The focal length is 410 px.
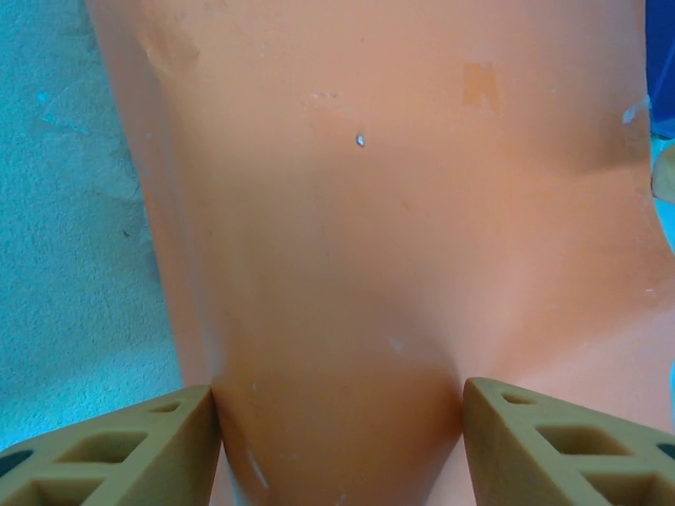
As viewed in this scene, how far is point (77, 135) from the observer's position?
4.31 inches

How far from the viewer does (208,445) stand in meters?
0.087

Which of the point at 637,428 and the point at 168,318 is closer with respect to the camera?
the point at 637,428

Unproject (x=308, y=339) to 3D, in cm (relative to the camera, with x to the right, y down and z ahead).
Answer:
(-0.4, 1.6, 7.3)

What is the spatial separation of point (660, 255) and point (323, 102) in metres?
0.125

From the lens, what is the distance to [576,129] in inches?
4.43

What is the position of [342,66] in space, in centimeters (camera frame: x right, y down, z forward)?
(0.2, -3.4, 7.7)

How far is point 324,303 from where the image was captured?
0.074m

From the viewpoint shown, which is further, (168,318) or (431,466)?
(168,318)

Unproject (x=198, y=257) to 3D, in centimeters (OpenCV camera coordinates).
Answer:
(-2.4, 0.1, 7.4)

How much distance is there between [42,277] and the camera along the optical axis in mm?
105

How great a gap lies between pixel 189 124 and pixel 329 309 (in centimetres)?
4.0

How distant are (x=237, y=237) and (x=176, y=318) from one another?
6.0 cm

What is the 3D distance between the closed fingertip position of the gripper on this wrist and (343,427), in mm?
19

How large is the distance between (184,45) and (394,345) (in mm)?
65

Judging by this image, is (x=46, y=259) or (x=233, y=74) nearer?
(x=233, y=74)

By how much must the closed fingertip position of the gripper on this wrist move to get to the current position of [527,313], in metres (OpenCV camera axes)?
(0.048, -0.018, 0.009)

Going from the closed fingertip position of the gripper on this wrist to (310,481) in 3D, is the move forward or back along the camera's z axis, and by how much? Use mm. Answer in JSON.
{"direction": "back", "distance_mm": 21}

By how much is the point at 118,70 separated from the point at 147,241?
0.154 ft

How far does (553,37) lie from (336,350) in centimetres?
10.0

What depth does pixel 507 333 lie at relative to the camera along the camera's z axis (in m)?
0.099

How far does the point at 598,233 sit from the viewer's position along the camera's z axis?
11.8 cm

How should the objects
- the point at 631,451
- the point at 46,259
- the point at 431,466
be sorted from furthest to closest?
the point at 46,259 → the point at 431,466 → the point at 631,451

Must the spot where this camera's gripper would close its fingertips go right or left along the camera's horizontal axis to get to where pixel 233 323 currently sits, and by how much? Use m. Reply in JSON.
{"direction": "left", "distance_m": 0.018}

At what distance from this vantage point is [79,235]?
0.110 m

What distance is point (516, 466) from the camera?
66mm

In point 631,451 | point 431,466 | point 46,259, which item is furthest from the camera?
point 46,259
